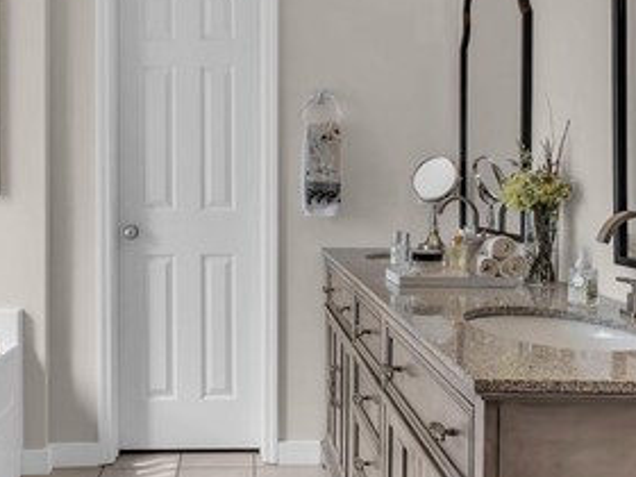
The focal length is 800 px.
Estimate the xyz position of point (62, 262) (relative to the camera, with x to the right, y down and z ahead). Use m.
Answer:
(-1.07, 0.10, 3.29)

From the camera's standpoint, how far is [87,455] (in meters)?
3.33

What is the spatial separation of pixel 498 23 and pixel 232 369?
5.87ft

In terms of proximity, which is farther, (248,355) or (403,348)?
(248,355)

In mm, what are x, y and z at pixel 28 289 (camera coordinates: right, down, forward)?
(-1188, 209, 3224)

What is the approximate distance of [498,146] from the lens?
9.20ft

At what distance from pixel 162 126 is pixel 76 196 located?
472 mm

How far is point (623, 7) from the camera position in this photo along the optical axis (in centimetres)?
187

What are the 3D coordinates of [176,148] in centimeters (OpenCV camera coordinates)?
(-61, -39, 341)

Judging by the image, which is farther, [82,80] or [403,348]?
[82,80]

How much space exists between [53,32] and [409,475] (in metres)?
2.45

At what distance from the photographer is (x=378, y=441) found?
6.72 feet

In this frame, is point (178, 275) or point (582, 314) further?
point (178, 275)

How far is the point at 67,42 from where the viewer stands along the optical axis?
10.7 ft

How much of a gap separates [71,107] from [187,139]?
496mm

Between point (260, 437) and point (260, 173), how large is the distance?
1.15 meters

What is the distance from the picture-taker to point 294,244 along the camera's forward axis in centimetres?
340

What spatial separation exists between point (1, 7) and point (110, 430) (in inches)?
70.9

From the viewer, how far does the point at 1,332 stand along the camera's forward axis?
319 cm

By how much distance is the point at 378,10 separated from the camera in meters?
3.39

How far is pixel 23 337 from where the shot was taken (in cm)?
322
